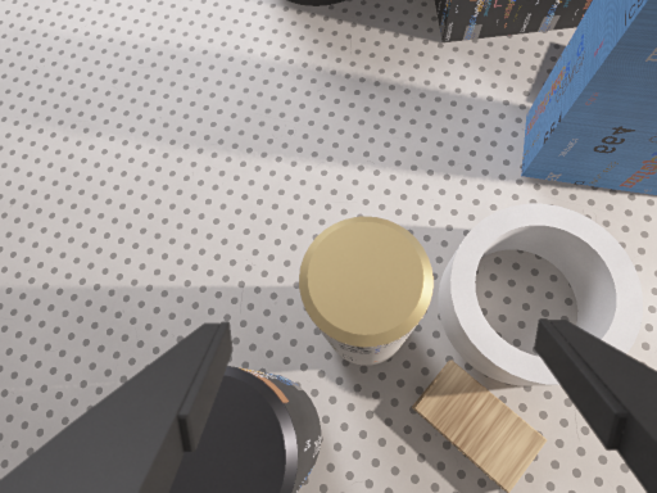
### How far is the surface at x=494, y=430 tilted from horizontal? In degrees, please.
0

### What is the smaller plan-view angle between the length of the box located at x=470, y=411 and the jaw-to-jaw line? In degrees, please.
42

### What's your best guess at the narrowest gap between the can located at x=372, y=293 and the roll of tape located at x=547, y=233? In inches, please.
1

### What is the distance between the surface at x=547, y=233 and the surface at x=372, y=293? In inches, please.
6

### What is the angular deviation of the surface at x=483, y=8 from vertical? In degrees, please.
0

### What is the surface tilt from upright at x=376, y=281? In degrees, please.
90

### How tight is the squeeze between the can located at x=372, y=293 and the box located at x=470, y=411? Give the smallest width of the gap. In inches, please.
1

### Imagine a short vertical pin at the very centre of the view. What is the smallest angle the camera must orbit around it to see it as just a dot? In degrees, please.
18

